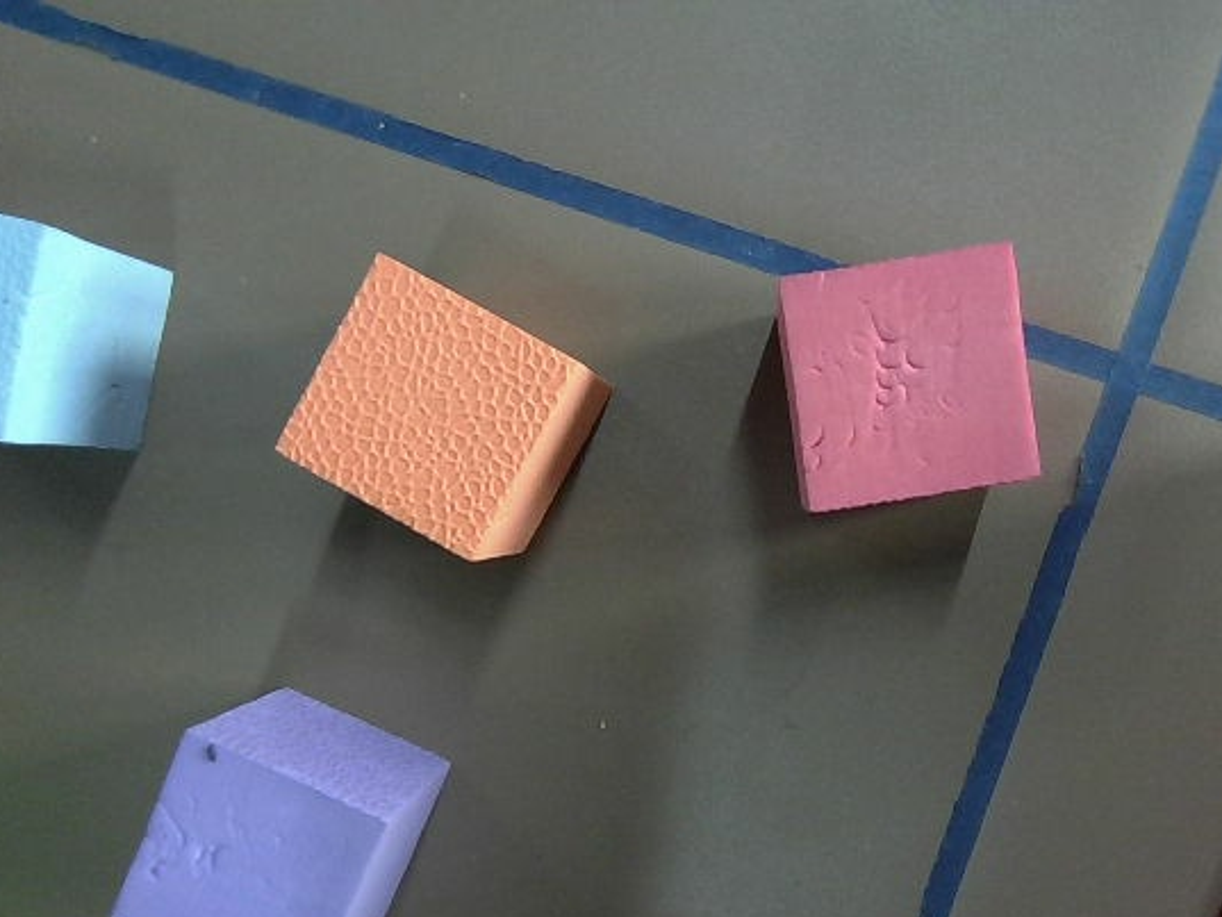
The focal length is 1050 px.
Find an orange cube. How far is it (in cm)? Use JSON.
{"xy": [438, 433], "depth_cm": 27.4}
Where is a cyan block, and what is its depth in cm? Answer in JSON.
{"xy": [64, 333], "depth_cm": 29.3}
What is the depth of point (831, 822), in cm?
33.4
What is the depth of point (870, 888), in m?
0.33
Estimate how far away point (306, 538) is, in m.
0.34
